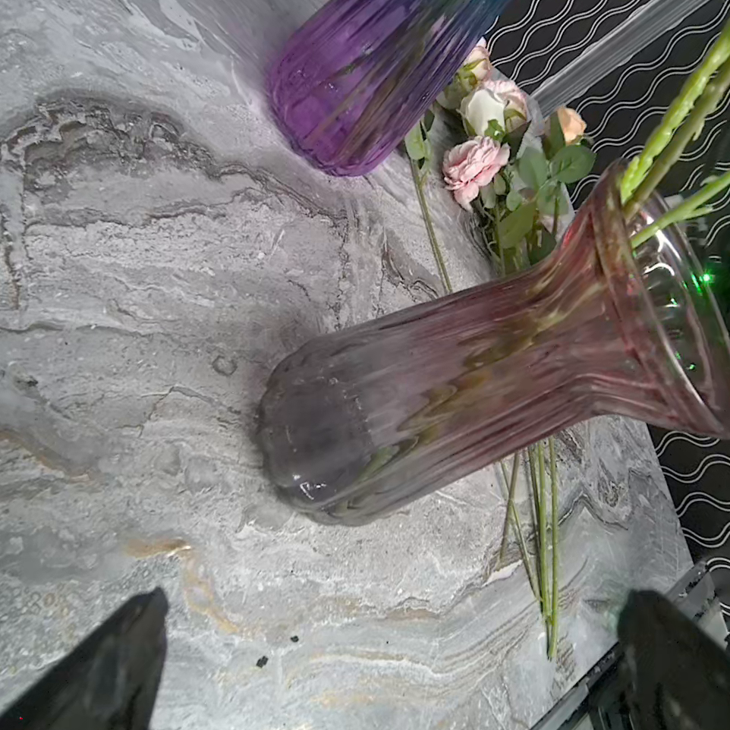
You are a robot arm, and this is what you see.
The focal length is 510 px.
lateral correction for the purple vase at (378, 51)	left 15 mm
camera depth of the purple vase at (378, 51)	336 mm
